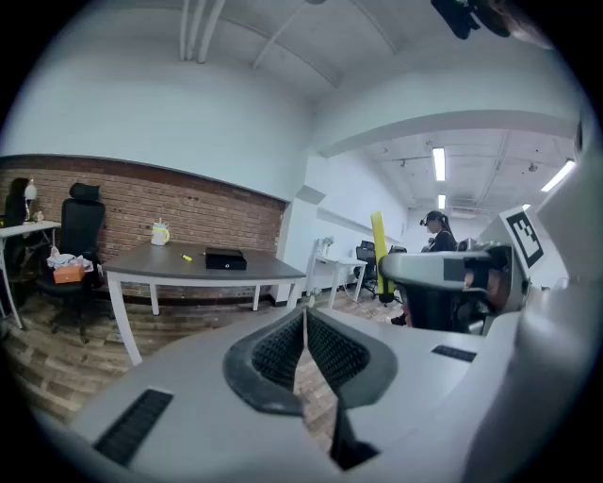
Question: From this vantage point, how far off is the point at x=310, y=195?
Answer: Approximately 1.79 m.

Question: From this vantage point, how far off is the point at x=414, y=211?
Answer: Approximately 4.98 m.

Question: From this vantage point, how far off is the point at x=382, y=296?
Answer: Approximately 0.12 m.

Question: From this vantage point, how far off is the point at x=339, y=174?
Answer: Approximately 2.35 m.

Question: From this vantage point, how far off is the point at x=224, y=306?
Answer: Approximately 1.49 m.

